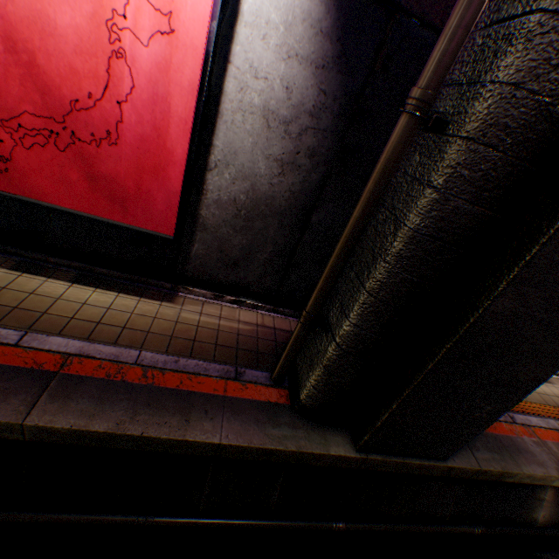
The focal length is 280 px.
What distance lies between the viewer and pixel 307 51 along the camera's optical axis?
3.59m

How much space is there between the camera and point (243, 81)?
12.1 feet

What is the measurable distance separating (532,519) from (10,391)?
8284 millimetres

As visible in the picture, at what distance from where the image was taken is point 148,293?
194 inches

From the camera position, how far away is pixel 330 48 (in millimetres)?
3596

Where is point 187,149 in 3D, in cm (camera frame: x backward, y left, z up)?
(-349, 115, 162)

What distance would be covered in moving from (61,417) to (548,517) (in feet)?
26.4

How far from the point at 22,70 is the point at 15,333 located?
3013 millimetres

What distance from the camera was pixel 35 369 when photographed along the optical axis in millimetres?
3273

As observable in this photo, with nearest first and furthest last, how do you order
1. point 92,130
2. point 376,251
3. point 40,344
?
point 376,251
point 92,130
point 40,344

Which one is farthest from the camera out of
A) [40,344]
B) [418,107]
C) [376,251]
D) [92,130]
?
[40,344]

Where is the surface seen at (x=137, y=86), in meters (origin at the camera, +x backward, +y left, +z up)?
(-3.10, 1.58, 2.15)

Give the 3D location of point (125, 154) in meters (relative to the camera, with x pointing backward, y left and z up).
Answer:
(-3.46, 1.91, 1.55)

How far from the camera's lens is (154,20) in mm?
2830

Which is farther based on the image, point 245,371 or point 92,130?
point 245,371

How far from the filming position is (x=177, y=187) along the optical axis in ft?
12.2

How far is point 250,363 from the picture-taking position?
14.5 feet

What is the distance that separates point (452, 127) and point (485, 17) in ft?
3.05

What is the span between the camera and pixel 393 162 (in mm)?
2629

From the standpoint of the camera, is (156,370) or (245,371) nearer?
(156,370)

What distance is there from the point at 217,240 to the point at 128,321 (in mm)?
1910

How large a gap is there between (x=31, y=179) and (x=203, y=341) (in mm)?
3101
